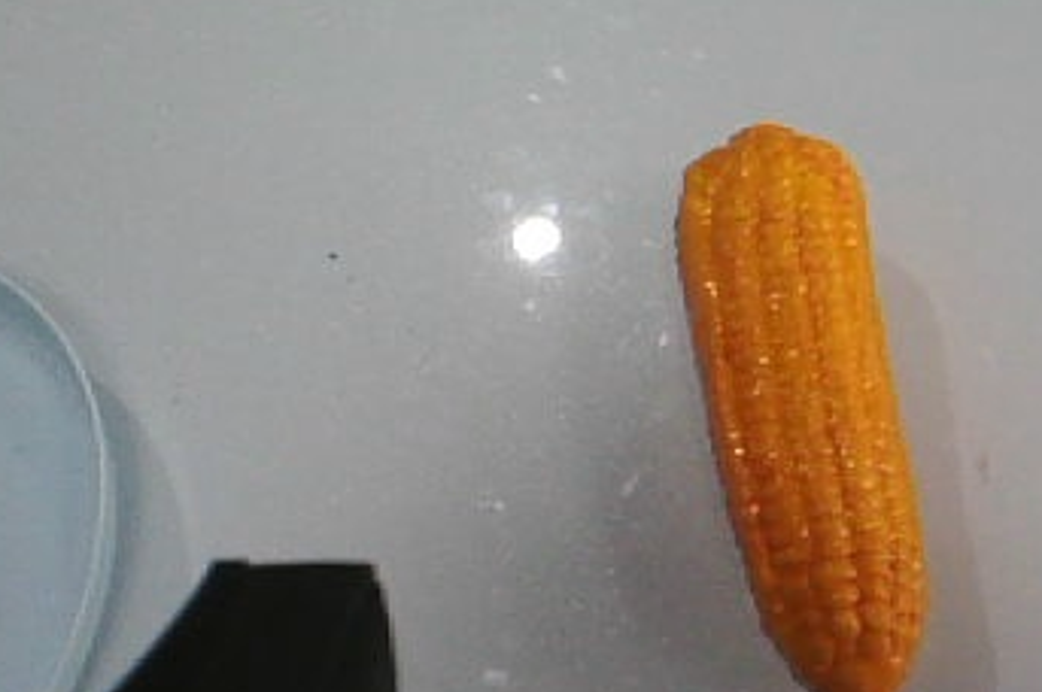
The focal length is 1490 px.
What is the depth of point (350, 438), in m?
0.38
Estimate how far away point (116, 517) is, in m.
0.38
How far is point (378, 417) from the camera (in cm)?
38.2
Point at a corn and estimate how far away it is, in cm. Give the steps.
Pixel: (773, 235)
Opposite edges: (716, 441), (899, 409)
Apparent size = sqrt((899 - 716)^2 + (441 - 409)^2) = 186 px
True size: about 4.0 cm
Distance = focal length * true size / apparent size = 1490 * 4.0 / 186 = 32.0 cm
